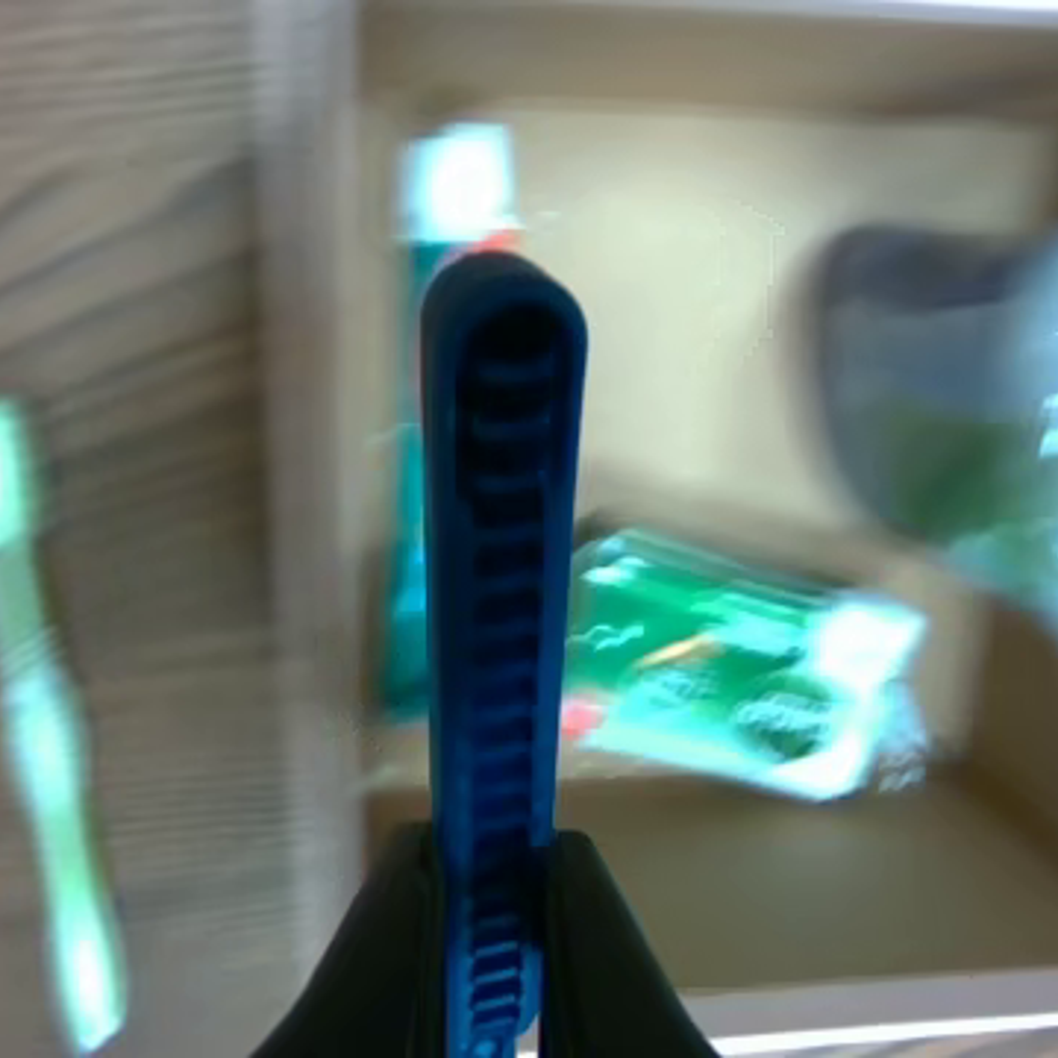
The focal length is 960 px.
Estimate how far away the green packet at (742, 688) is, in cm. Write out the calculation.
Physical size ≈ 5.3 cm
Edge pixels: (723, 773), (768, 575)
Size in pixels = √((768 - 723)² + (773 - 575)²) = 203 px
Distance = focal length × physical size / size in pixels = 960 × 5.3 / 203 = 25.1 cm
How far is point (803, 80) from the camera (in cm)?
20.0
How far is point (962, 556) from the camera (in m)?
0.207
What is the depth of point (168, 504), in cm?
24.4
